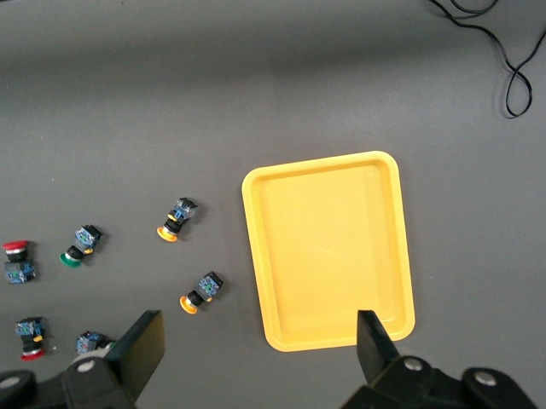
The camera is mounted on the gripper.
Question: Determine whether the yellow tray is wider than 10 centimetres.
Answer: Yes.

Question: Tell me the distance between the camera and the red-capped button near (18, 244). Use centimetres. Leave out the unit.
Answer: 63.8

